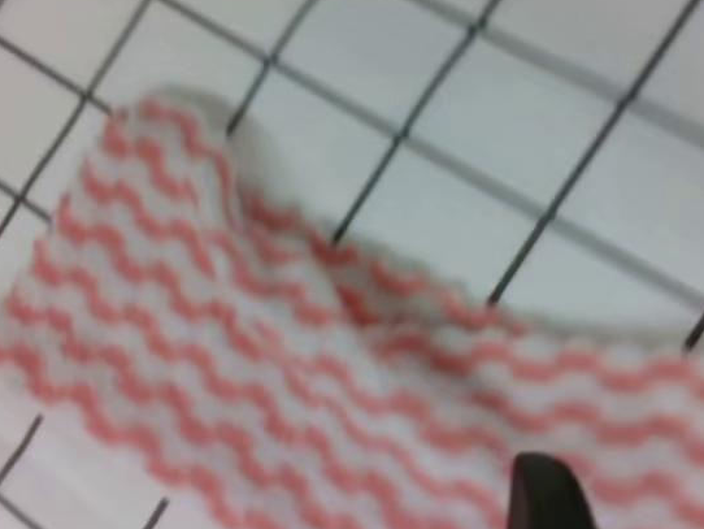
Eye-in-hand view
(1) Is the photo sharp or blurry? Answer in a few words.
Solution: Somewhat blurry
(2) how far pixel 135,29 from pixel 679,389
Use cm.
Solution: 18.6 centimeters
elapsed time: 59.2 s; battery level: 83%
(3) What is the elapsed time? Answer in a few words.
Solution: 59.2 s
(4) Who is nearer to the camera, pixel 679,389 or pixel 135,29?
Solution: pixel 679,389
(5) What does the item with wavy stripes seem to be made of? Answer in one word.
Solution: Fabric
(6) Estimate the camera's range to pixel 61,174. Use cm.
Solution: 24.3 centimeters
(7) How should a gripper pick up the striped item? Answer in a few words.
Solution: Pinch a raised fold gently
